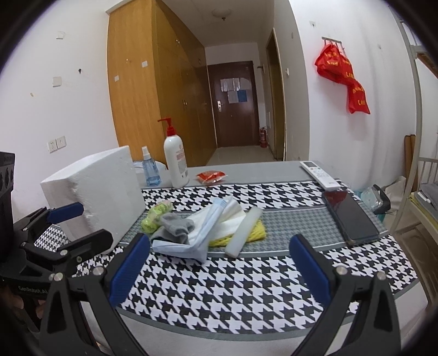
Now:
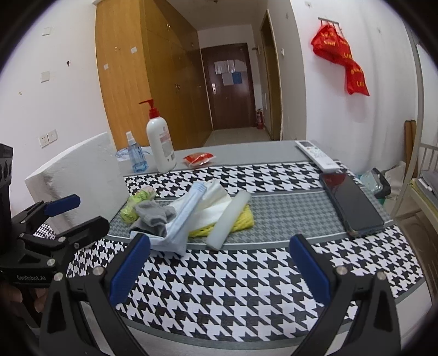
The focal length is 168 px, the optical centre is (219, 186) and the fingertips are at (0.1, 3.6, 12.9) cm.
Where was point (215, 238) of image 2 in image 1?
[233, 247]
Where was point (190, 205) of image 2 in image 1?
[214, 217]
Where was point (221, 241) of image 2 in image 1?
[238, 250]
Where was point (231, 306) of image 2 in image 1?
[249, 303]
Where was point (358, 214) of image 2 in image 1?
[356, 226]
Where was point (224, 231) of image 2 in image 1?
[241, 241]
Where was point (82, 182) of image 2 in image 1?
[105, 191]
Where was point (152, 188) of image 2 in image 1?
[169, 202]
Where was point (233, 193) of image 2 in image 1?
[246, 209]
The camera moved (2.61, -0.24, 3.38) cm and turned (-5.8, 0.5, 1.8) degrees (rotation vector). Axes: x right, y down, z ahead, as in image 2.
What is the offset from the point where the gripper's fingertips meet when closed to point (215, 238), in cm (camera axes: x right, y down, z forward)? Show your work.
Match in image 1: (233, 247)
Lens distortion: small
Corrected for the turn = (233, 247) rotated by (5.8, -0.5, -1.8) degrees = (233, 228)
Parallax in x = 233 - 215 = 18 px
Pixels from centre = 233 - 219 = 14 px
Depth = (focal length * move right - pixels from centre * move ahead) / parallax = (168 * 2.61 - 14 * 3.38) / 18 = (438.48 - 47.32) / 18 = 391.16 / 18 = 21.7 cm
Right of the camera: about -0.5 cm
Down from the camera: about 7.0 cm
From the fingertips = (right, down, depth) - fingertips = (-0.5, 7.0, 21.7) - (0.1, 3.6, 12.9) = (-0.6, 3.4, 8.8) cm
Between the fingers? no
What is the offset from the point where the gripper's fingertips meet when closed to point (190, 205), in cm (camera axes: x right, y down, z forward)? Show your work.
Match in image 1: (214, 217)
Lens distortion: small
Corrected for the turn = (214, 217) rotated by (5.8, -0.5, -1.8) degrees = (213, 200)
Parallax in x = 213 - 190 = 23 px
Pixels from centre = 213 - 219 = -6 px
Depth = (focal length * move right - pixels from centre * move ahead) / parallax = (168 * 2.61 - (-6) * 3.38) / 23 = (438.48 - (-20.28)) / 23 = 458.76 / 23 = 19.9 cm
Right of the camera = (x - centre x) * depth / focal length = (190 - 219) * 19.9 / 168 = -3.4 cm
Down from the camera = (y - centre y) * depth / focal length = (205 - 186) * 19.9 / 168 = 2.3 cm
From the fingertips = (right, down, depth) - fingertips = (-3.4, 2.3, 19.9) - (0.1, 3.6, 12.9) = (-3.5, -1.3, 7.0) cm
Between the fingers? no
